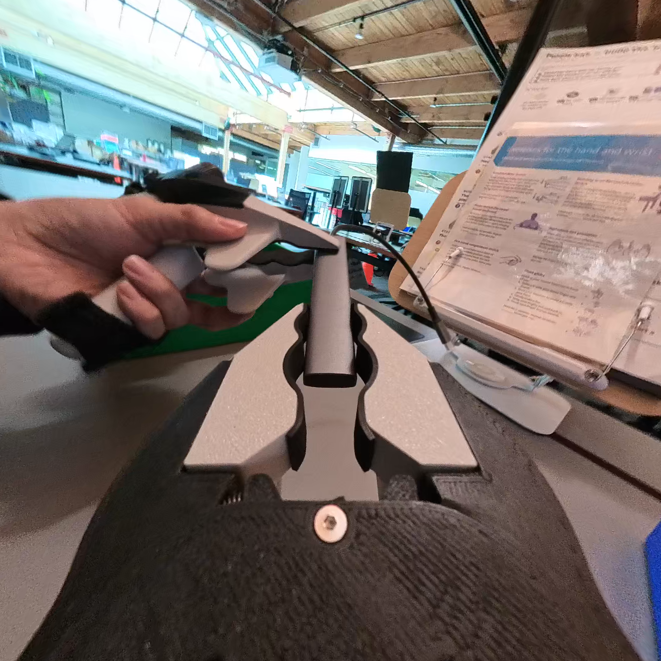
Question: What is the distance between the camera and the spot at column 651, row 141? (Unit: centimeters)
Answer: That's 31.3cm.

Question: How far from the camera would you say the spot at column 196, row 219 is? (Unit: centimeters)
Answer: About 16.1cm.

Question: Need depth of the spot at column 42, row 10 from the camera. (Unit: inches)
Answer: 153.9in from the camera.

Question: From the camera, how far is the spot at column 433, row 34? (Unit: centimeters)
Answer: It's 396.0cm away.

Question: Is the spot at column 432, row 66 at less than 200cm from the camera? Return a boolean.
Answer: false

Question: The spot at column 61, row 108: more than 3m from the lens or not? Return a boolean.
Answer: true

